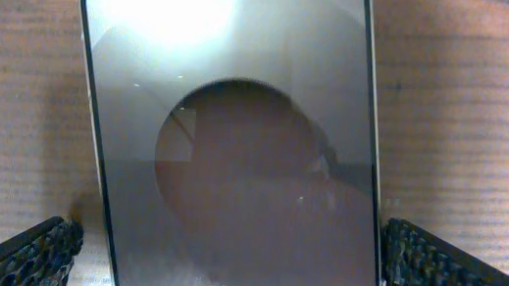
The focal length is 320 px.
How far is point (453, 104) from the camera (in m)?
0.097
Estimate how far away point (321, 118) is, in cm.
8.9
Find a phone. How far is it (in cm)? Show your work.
Pixel: (230, 71)
Edges: (95, 141), (376, 128)
Span in pixels = sqrt((376 - 95)^2 + (141 - 128)^2) = 281 px
Physical span ≈ 7.9 cm
Depth = focal length * physical span / span in pixels = 320 * 7.9 / 281 = 9.0 cm
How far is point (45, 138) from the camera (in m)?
0.094
